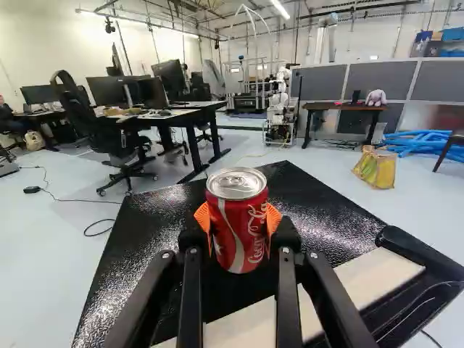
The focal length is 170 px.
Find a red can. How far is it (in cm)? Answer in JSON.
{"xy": [236, 225], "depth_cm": 15.9}
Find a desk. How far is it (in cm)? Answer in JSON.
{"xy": [340, 108], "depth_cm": 244.1}
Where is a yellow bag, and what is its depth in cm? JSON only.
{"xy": [377, 167], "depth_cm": 175.1}
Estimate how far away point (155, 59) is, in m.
5.629
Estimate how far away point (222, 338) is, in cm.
18.3
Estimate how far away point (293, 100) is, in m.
2.753
